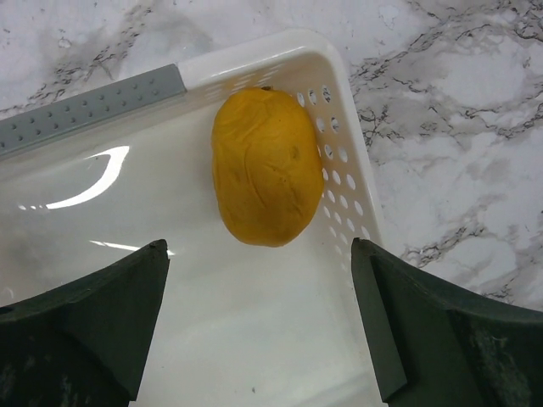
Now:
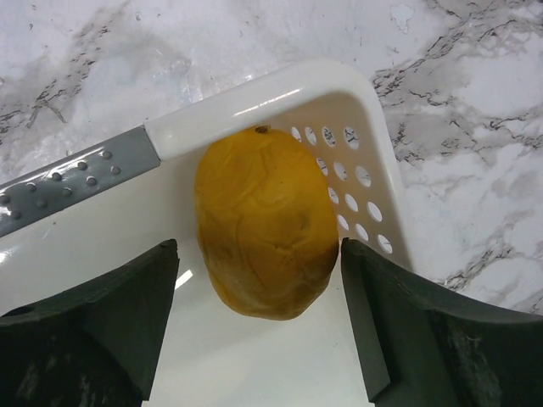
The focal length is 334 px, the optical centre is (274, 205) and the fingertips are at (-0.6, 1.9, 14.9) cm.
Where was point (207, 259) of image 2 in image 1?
[219, 189]
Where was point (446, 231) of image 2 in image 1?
[423, 205]
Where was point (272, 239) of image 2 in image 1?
[271, 163]
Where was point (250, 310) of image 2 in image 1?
[250, 232]
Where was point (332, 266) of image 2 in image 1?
[317, 202]
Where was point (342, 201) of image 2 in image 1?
[323, 154]
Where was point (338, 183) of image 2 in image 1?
[320, 138]
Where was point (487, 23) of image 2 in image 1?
[464, 25]
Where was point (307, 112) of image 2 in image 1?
[296, 74]
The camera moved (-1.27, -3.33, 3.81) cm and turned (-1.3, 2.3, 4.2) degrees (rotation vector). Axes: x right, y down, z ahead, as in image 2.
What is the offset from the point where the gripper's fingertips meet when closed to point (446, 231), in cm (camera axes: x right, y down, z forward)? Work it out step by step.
Match in image 1: (423, 205)
Lens distortion: small
With the camera's turn undone = (423, 205) rotated by (1.3, -2.3, -4.2) degrees = (407, 187)
Disparity in y = 187 - 231 = -44 px
Pixels from centre = 187 - 205 = -18 px
Depth = (focal length * move down - pixels from centre * move ahead) / disparity = (334 * (-3.33) - (-18) * 3.81) / (-44) = (-1112.22 - (-68.58)) / (-44) = -1043.64 / (-44) = 23.7 cm
Right of the camera: about 12.4 cm
Down from the camera: about 1.9 cm
From the fingertips = (right, down, depth) - fingertips = (12.4, 1.9, 23.7) - (-0.6, 1.9, 14.9) = (13.0, 0.0, 8.8) cm
Between the fingers? no
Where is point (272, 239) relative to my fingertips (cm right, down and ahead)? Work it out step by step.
Match in image 1: (271, 163)
Lens distortion: small
With the camera's turn undone = (271, 163) rotated by (1.3, -2.3, -4.2) degrees = (254, 156)
Disparity in y = 156 - 239 = -83 px
Pixels from centre = 156 - 205 = -49 px
Depth = (focal length * move down - pixels from centre * move ahead) / disparity = (334 * (-3.33) - (-49) * 3.81) / (-83) = (-1112.22 - (-186.69)) / (-83) = -925.53 / (-83) = 11.2 cm
Right of the camera = (x - centre x) * depth / focal length = (272 - 274) * 11.2 / 334 = -0.1 cm
Down from the camera = (y - centre y) * depth / focal length = (239 - 205) * 11.2 / 334 = 1.1 cm
From the fingertips = (right, down, depth) - fingertips = (-0.1, 1.1, 11.2) - (-0.6, 1.9, 14.9) = (0.5, -0.8, -3.7) cm
Between the fingers? no
